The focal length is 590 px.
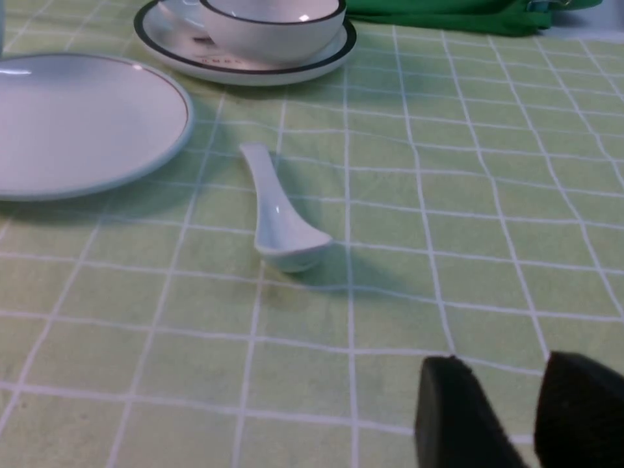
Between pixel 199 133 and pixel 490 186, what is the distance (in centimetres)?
20.5

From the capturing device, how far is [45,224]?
1.077 feet

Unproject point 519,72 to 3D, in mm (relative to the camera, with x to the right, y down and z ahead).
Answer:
(189, -148, 552)

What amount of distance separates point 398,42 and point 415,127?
15.9 cm

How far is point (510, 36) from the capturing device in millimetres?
616

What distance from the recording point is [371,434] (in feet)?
0.822

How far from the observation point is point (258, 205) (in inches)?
13.79

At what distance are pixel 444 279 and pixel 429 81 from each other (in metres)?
0.248

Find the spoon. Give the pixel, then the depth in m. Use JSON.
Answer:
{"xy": [277, 214], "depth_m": 0.350}

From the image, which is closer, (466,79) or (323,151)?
(323,151)

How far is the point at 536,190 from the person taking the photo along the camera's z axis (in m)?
0.408

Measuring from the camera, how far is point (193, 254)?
32.3cm

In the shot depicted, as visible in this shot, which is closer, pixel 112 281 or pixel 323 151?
pixel 112 281

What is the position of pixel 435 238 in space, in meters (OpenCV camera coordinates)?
(0.074, 0.003, 0.356)

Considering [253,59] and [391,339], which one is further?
[253,59]

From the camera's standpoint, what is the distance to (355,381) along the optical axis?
271 millimetres

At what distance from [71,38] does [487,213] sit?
37.9 centimetres

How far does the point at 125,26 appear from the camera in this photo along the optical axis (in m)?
0.540
